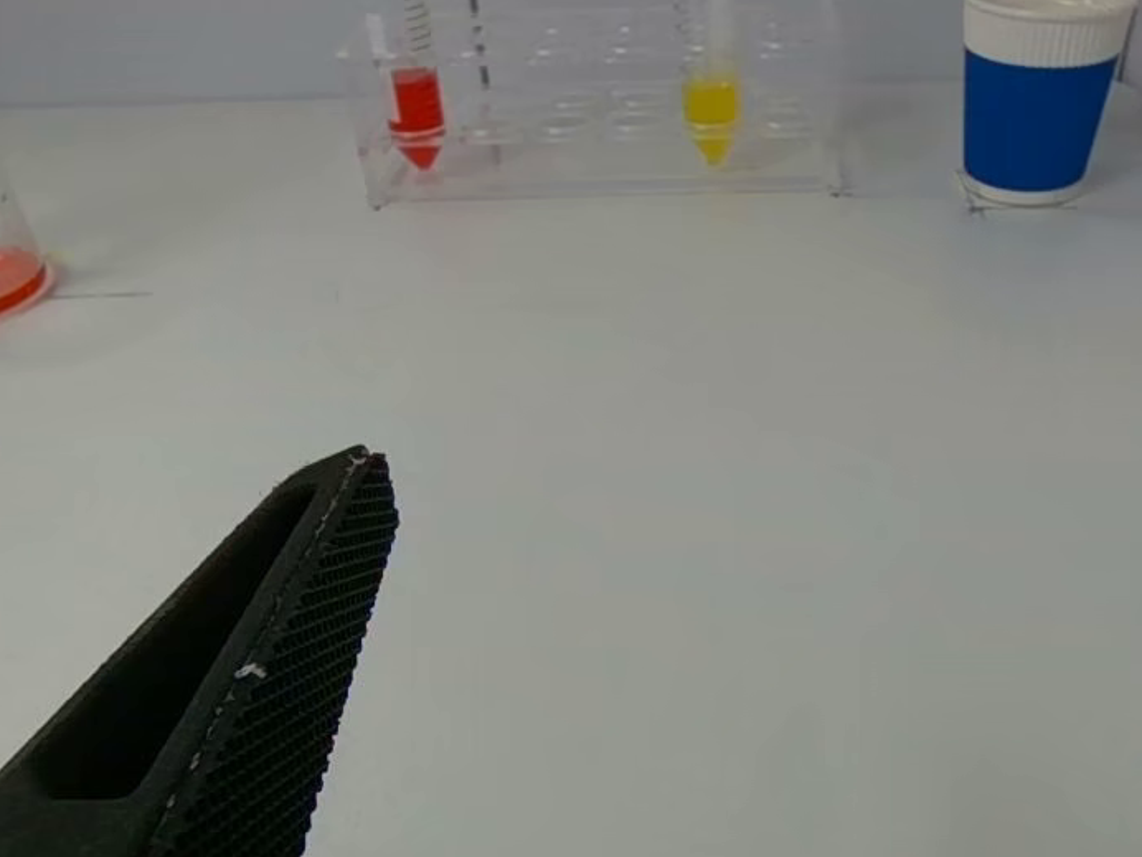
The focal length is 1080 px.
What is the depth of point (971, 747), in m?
0.266
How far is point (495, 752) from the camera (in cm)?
26.9
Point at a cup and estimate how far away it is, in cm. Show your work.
Position in the image: (1048, 17)
Edges: (966, 88), (1109, 88)
Apparent size = 1109 - 966 = 143 px
True size ≈ 6.3 cm
Distance from the camera = focal length * true size / apparent size = 1080 * 6.3 / 143 = 47.6 cm
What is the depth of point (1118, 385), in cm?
39.5
